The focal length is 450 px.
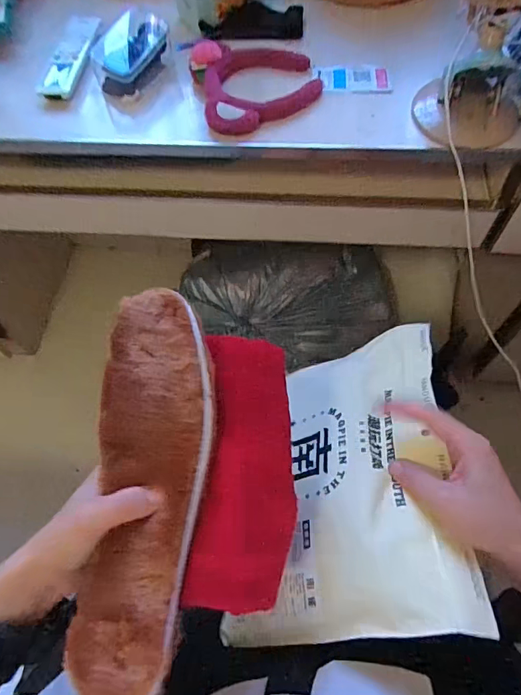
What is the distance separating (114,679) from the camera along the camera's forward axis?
0.259m

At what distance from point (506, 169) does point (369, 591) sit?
58.9 centimetres

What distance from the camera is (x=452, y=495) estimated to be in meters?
0.330

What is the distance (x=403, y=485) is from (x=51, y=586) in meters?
0.266

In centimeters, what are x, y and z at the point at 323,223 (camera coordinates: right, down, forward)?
(14.5, -28.5, 102.7)

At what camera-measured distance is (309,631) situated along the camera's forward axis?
13.25 inches

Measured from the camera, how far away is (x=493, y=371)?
109.4cm

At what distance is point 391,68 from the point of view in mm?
640

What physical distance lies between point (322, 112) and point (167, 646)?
0.617 m

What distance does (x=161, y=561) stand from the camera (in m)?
0.276

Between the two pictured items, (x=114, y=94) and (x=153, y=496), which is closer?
(x=153, y=496)

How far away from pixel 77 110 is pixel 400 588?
2.333 feet

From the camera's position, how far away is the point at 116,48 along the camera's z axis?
2.044ft

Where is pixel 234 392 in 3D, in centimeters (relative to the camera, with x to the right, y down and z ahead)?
(-1.9, 3.2, 32.2)

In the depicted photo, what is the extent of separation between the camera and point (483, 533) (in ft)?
1.047

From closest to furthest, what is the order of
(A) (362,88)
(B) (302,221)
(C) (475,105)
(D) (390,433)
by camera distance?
(D) (390,433), (C) (475,105), (A) (362,88), (B) (302,221)

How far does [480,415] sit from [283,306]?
1.901 ft

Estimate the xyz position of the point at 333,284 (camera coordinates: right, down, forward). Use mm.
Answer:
(172, -150, 1062)

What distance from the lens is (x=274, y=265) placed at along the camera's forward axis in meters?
1.014

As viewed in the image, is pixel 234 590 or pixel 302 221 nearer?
pixel 234 590

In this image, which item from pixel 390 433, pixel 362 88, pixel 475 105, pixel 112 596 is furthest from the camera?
pixel 362 88

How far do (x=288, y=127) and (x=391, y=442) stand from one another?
1.443ft
